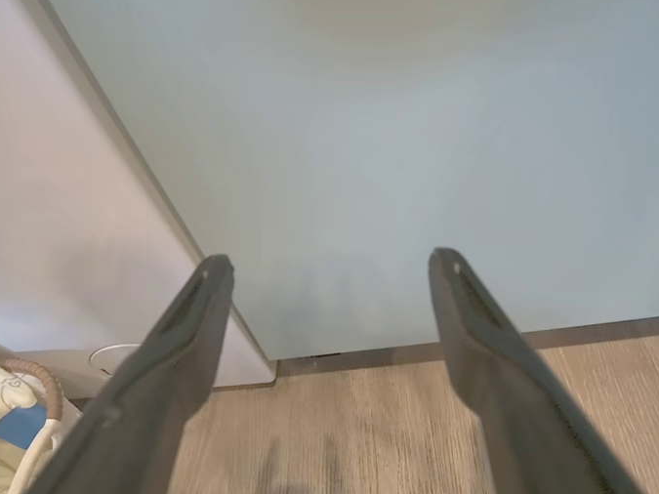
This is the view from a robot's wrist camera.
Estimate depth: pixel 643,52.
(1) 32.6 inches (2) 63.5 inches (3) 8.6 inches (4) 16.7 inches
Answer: (3) 8.6 inches
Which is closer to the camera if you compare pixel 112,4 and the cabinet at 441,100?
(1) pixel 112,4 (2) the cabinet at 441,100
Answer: (1) pixel 112,4
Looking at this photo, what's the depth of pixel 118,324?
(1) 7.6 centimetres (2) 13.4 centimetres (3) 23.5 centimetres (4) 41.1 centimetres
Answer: (4) 41.1 centimetres
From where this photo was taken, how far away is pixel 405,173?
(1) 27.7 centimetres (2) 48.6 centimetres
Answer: (1) 27.7 centimetres
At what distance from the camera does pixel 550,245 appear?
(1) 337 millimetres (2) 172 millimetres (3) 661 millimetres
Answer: (1) 337 millimetres
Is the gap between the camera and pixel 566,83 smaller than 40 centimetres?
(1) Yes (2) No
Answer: (1) Yes
